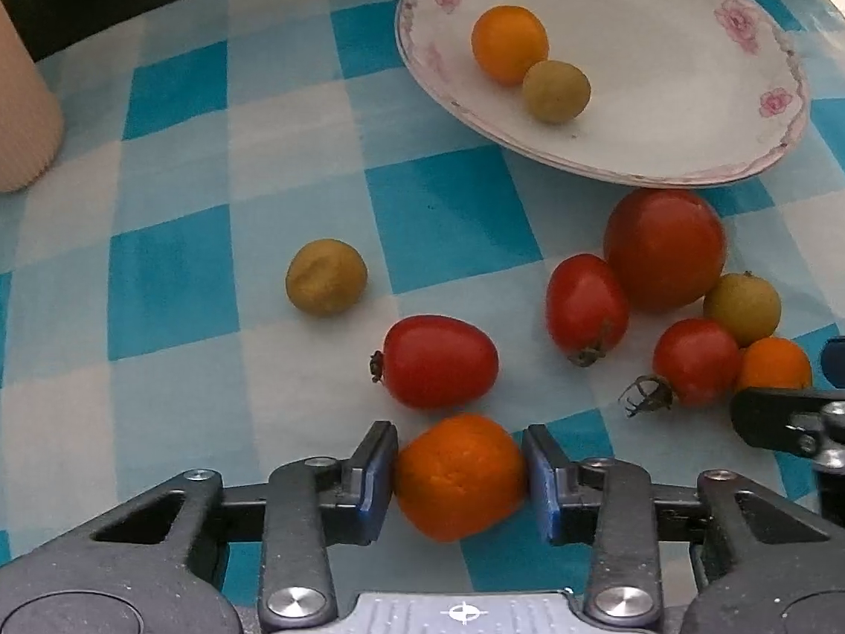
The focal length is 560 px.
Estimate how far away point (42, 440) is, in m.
0.162
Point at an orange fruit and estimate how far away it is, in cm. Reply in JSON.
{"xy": [463, 476], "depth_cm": 12.8}
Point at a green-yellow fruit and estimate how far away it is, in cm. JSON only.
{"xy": [739, 301], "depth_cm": 17.3}
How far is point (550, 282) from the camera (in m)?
0.184
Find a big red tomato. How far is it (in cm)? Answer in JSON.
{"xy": [665, 238], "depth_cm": 17.0}
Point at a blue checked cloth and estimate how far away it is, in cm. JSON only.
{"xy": [107, 335], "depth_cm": 18.2}
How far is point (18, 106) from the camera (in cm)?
18.1
